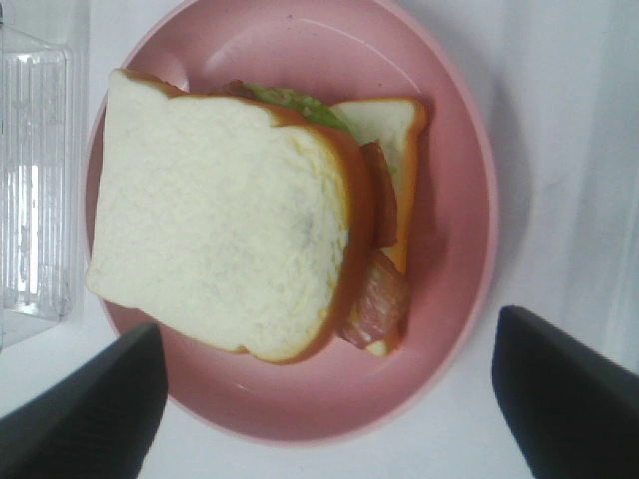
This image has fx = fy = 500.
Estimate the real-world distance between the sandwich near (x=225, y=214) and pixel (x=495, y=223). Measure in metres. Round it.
0.10 metres
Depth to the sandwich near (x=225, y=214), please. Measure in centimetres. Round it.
20 centimetres
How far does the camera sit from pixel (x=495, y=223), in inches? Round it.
7 inches
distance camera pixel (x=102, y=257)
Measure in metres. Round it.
0.23 metres
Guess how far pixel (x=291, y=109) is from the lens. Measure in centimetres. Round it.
20 centimetres
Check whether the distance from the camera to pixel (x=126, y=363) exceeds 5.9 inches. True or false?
false
